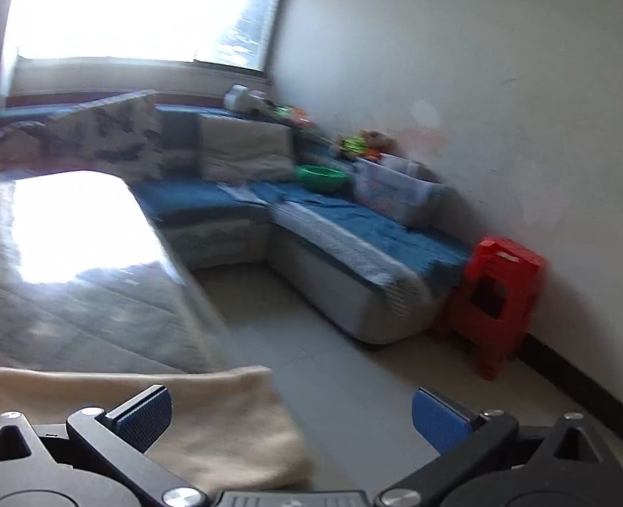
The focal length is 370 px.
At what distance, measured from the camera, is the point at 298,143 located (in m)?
2.358

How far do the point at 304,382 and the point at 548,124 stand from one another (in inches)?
59.68

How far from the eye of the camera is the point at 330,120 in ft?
7.911

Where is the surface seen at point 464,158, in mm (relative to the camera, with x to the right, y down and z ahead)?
(766, -494, 1724)

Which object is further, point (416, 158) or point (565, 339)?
point (416, 158)

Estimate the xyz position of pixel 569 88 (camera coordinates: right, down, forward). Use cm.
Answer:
(115.2, -78.3, 125.2)

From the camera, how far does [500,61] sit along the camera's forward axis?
1489 millimetres

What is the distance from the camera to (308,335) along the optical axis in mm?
1438

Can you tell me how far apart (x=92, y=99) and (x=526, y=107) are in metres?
2.326

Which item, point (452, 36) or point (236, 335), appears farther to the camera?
point (452, 36)

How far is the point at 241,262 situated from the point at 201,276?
196 millimetres

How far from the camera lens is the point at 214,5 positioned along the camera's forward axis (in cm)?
238.5

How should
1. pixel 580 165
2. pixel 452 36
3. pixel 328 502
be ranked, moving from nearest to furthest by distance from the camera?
pixel 328 502
pixel 580 165
pixel 452 36

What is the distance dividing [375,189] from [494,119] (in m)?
0.715

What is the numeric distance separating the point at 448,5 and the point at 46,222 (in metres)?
2.138

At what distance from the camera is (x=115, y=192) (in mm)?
487

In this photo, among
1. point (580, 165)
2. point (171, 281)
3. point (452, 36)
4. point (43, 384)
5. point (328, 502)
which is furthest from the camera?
point (452, 36)

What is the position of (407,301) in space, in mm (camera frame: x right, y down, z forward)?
(338, 162, 1274)

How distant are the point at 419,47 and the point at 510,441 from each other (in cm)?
220.5

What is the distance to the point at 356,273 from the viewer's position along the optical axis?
136.7 centimetres

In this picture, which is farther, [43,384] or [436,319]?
[436,319]

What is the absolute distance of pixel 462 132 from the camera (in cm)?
171.5

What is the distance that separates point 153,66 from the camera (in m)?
2.261
